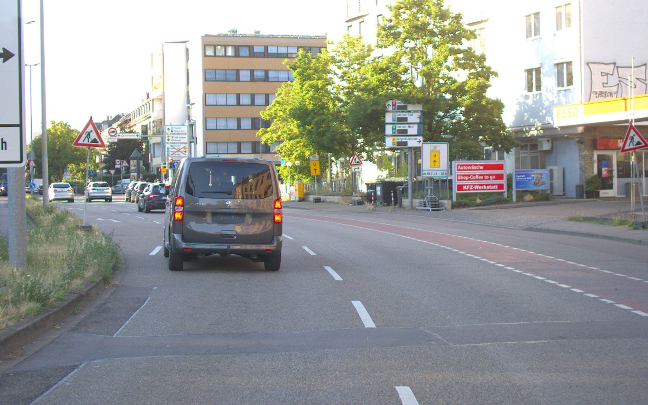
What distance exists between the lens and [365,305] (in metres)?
13.8

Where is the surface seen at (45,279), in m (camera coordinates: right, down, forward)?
(-3.24, 0.95, 13.57)

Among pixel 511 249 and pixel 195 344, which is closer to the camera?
pixel 195 344

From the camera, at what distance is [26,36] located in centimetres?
1221

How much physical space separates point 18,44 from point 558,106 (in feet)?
156

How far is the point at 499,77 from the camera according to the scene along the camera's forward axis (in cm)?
5466

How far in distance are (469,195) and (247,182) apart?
114 ft

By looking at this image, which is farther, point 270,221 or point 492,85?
point 492,85

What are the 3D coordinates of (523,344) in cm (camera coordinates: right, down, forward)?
(188, 135, 1078)

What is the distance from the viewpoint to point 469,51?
5576cm

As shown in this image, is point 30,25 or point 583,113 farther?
point 583,113

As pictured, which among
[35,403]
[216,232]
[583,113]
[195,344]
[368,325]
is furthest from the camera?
[583,113]

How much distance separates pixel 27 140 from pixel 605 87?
45270 mm

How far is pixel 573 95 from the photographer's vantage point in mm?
55742

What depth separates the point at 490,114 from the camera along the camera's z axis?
55841 mm

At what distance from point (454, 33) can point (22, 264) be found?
4363 centimetres

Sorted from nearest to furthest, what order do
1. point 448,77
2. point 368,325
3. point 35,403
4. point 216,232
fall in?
point 35,403 < point 368,325 < point 216,232 < point 448,77

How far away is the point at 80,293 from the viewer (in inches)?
527

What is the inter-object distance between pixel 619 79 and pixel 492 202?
9237 millimetres

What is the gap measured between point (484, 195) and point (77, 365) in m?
44.2

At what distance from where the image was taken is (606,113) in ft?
165

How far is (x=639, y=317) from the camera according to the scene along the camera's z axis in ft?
41.8

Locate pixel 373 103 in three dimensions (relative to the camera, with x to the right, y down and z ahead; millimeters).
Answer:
(2483, -4533, 55702)
